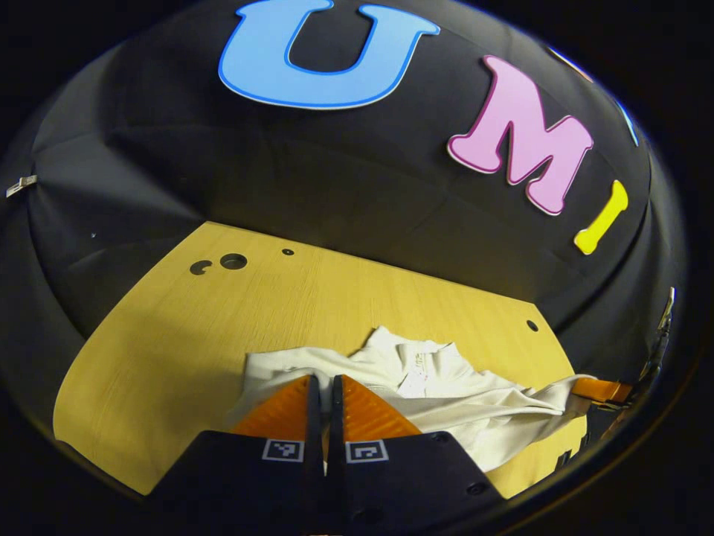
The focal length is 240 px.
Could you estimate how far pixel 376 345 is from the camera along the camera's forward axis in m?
0.36

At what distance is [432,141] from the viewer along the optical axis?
0.33 m

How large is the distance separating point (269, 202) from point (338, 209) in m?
0.14

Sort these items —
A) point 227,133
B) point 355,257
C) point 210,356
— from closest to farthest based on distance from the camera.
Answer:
1. point 210,356
2. point 227,133
3. point 355,257

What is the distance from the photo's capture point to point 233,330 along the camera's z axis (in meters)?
0.30

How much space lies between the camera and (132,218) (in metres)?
0.37

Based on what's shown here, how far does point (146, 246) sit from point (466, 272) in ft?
2.78

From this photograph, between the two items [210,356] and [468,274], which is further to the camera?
[468,274]

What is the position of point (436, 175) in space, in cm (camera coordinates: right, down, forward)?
(14.7, -18.8, 38.5)

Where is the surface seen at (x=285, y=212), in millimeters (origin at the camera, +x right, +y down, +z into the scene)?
(-149, -136, 479)

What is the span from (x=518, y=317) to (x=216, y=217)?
88.1 centimetres

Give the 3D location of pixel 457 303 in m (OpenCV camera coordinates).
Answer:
(0.250, 0.097, 0.550)

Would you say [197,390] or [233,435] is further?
[197,390]

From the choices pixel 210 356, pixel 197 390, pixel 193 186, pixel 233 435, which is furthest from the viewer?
pixel 193 186

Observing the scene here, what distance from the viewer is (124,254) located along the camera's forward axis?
385 mm

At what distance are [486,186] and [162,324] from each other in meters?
0.62

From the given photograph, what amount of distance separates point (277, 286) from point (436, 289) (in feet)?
1.25

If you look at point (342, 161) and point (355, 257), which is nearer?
point (342, 161)

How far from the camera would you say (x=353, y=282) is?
1.633ft

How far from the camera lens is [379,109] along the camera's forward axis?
294mm

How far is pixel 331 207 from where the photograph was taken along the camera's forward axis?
0.46 metres

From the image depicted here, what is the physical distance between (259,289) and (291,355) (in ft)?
0.55

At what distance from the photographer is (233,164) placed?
368mm
